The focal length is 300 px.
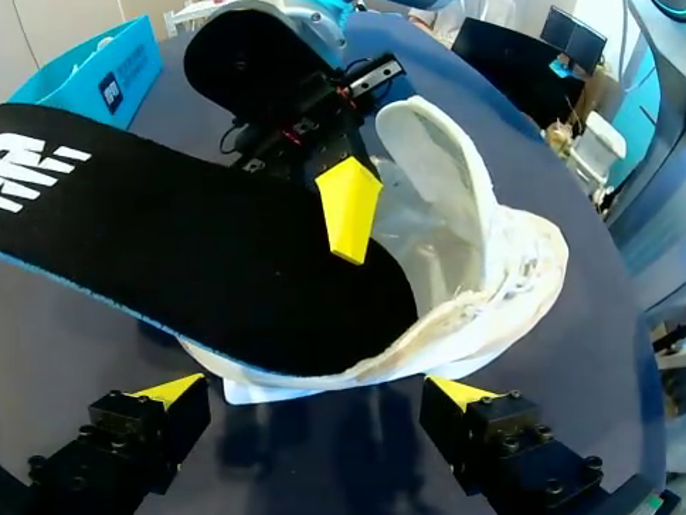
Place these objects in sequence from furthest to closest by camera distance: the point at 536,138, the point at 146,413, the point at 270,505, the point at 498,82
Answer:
1. the point at 498,82
2. the point at 536,138
3. the point at 270,505
4. the point at 146,413

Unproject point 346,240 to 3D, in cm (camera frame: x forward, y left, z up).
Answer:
(11.4, -0.1, 0.6)

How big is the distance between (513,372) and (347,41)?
0.64 metres

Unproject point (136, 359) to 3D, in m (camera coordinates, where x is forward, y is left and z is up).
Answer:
(0.183, 0.159, -0.079)

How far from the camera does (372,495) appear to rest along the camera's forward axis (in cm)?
15.1

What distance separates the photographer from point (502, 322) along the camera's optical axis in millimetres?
161

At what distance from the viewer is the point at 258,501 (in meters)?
0.14

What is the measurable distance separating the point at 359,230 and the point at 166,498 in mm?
222

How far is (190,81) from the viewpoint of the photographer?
0.13 meters

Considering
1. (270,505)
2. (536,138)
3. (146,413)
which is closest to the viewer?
(146,413)

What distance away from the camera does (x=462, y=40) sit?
652 mm

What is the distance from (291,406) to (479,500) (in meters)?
0.16

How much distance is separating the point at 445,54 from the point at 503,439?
2.300 feet

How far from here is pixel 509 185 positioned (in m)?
0.31

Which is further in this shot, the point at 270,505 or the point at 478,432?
the point at 270,505

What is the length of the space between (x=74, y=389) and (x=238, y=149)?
24.3cm

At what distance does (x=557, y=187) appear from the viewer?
0.32 metres

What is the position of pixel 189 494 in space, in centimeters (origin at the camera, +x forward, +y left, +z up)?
(13.7, 10.2, -16.4)

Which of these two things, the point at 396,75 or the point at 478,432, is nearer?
the point at 478,432

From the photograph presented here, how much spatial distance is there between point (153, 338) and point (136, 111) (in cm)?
39.2

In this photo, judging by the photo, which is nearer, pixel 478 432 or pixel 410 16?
pixel 478 432

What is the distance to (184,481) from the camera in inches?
5.58

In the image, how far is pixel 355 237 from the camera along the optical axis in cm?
11.7
